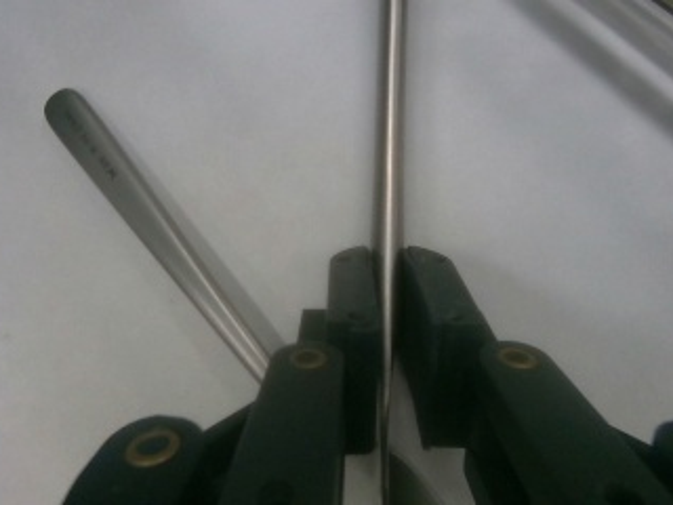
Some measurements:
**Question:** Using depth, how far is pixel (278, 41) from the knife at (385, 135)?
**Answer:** approx 4.4 cm

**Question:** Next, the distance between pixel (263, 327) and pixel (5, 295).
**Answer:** Straight line: 7.8 cm.

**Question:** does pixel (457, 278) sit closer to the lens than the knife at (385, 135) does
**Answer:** Yes.

